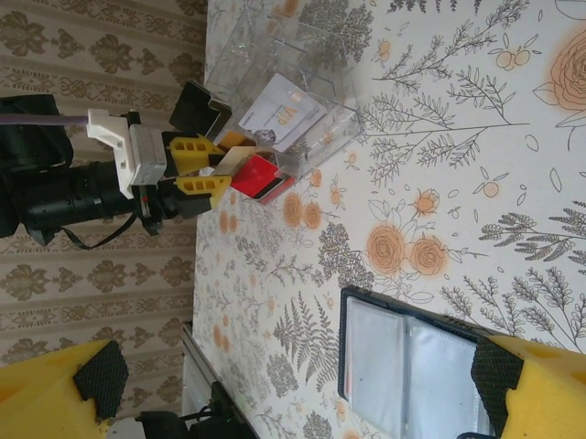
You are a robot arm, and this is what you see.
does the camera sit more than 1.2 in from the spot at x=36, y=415 yep
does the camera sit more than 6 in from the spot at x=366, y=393 yep
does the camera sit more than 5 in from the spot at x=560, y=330 yep
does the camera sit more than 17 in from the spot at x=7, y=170 nope
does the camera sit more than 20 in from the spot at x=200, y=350 yep
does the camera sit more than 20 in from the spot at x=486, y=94 nope
